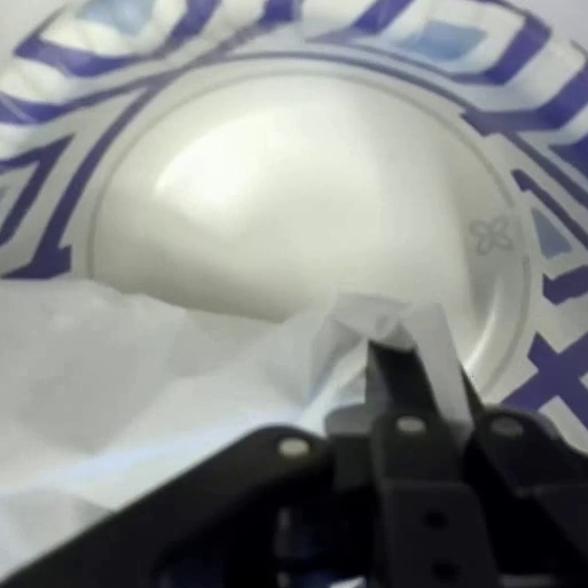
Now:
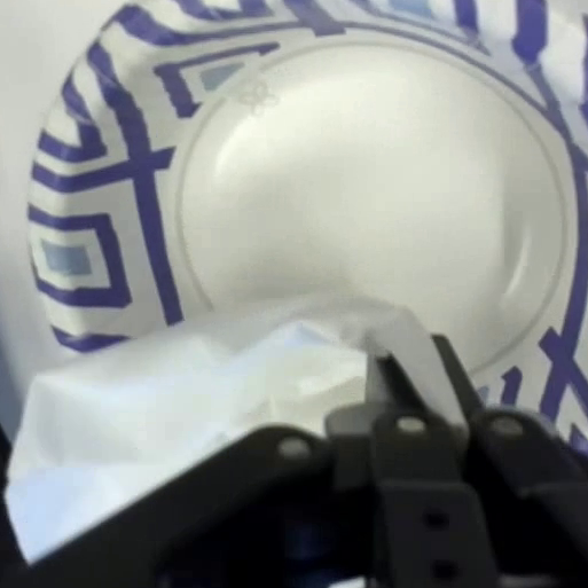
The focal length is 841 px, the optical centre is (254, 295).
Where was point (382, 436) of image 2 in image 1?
on the gripper
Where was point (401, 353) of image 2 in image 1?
moved
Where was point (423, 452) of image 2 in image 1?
on the gripper
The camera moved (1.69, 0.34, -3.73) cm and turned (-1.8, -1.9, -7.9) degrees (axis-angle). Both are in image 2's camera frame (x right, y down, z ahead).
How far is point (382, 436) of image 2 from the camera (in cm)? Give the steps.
Same point in image 1: it moves with the camera, so can't triangulate
Estimated depth ≈ 12.5 cm
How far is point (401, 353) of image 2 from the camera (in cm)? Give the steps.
Same point in image 1: it moved, so can't triangulate
Estimated depth ≈ 15.6 cm
